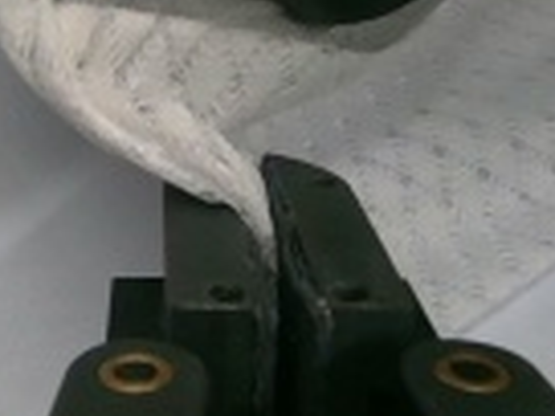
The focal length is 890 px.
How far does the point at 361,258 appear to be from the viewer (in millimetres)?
72

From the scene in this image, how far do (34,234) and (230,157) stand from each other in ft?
0.129

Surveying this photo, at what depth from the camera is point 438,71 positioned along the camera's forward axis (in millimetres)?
125

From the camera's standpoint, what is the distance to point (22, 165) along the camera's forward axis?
0.115 m

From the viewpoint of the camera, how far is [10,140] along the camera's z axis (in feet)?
0.381

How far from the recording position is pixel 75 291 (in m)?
0.109

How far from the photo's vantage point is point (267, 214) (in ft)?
0.265

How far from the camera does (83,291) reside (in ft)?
0.358

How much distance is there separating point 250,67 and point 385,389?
0.046 m

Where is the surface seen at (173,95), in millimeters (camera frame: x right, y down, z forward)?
(-11, -11, 89)

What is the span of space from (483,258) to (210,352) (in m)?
0.058

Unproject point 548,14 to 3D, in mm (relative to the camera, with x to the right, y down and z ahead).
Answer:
(41, -30, 141)

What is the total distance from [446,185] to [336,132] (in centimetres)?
1.5

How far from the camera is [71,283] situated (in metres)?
0.109

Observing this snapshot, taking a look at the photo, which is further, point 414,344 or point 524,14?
point 524,14

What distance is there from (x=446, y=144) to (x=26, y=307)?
58 millimetres

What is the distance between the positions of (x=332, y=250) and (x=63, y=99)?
29 mm

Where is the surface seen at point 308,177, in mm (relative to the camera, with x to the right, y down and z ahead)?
(3, -3, 86)

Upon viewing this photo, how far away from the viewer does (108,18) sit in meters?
0.087
